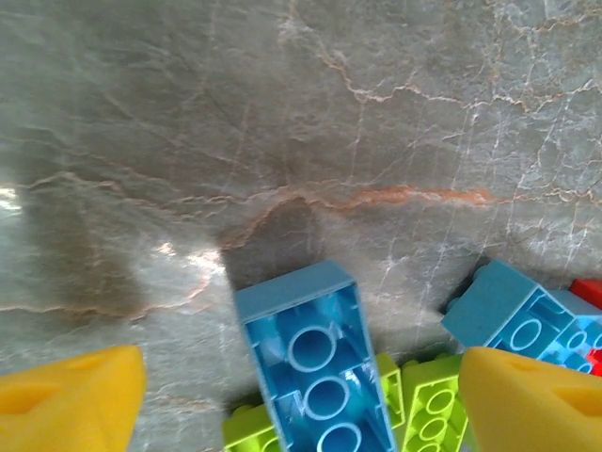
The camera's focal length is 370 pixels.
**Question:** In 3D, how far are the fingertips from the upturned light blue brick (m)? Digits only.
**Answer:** 0.005

